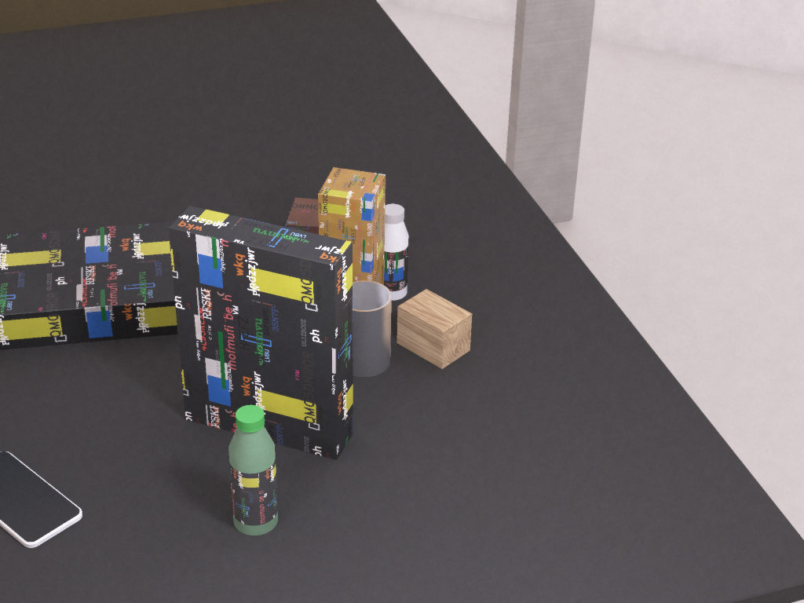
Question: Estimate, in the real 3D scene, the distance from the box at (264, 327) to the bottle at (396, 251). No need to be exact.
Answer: Between the box at (264, 327) and the bottle at (396, 251), the distance is 1 ft.

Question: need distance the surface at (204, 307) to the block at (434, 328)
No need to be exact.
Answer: From the surface at (204, 307) to the block at (434, 328) it is 1 ft.

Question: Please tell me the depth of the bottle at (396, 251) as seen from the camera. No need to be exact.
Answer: The range from the camera to the bottle at (396, 251) is 6 ft.

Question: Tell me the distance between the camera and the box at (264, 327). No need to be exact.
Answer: The box at (264, 327) appears at a camera distance of 5 ft.

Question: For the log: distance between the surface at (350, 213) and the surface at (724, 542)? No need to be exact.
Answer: The distance of the surface at (350, 213) from the surface at (724, 542) is about 2 ft.

